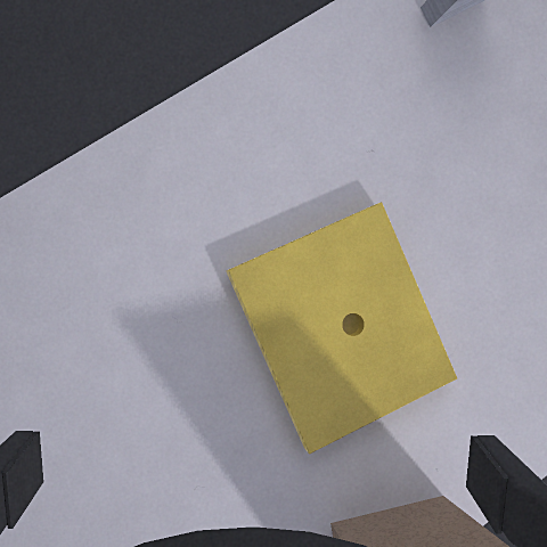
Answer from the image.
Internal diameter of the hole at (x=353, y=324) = 0.011 meters
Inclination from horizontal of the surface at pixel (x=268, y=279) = 0°
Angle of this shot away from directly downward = 11°
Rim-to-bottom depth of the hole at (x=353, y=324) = 0.007 meters
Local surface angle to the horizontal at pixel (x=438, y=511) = 90°
